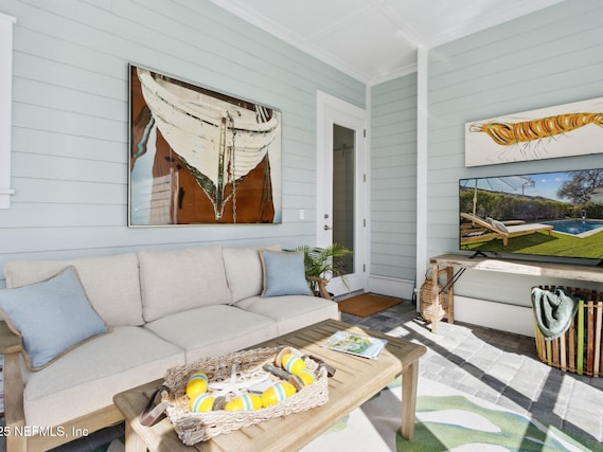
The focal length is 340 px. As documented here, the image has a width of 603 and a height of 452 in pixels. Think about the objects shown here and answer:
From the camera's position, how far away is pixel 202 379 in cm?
131

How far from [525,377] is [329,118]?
333 cm

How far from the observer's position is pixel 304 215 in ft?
13.0

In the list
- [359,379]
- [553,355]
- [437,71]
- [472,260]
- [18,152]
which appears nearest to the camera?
[359,379]

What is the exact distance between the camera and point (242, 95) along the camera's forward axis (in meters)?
3.32

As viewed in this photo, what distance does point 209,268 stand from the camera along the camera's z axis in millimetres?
2659

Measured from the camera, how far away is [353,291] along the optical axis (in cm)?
462

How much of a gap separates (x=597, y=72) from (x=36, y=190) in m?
4.42

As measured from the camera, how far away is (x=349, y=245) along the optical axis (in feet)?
15.1

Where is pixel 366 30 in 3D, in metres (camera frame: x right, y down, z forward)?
(0.69, -2.09, 3.60)

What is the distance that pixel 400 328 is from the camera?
3388mm

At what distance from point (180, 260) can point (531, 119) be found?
3359mm

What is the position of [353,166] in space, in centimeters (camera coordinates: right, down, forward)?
(72, -82, 463)

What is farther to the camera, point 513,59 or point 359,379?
point 513,59

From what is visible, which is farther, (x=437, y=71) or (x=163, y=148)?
(x=437, y=71)

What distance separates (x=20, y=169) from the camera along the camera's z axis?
2.14 m

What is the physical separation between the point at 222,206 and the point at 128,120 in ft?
3.31

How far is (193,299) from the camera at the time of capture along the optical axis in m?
2.51

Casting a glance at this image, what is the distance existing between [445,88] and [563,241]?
2015mm

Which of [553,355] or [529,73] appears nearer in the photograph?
[553,355]

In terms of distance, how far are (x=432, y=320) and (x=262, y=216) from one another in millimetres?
1978

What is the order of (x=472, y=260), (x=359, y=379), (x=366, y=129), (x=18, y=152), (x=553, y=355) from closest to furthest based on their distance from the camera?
(x=359, y=379) → (x=18, y=152) → (x=553, y=355) → (x=472, y=260) → (x=366, y=129)

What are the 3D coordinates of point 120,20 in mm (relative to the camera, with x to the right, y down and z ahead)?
(-1328, -1509, 2523)
